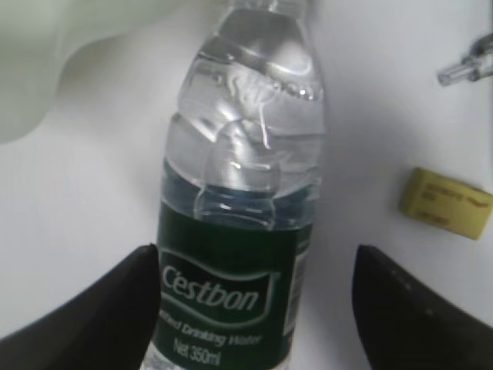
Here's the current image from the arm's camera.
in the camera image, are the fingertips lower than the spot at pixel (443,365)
No.
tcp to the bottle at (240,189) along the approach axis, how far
Looks like 0.4 inches.
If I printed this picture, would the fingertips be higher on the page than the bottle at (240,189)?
No.
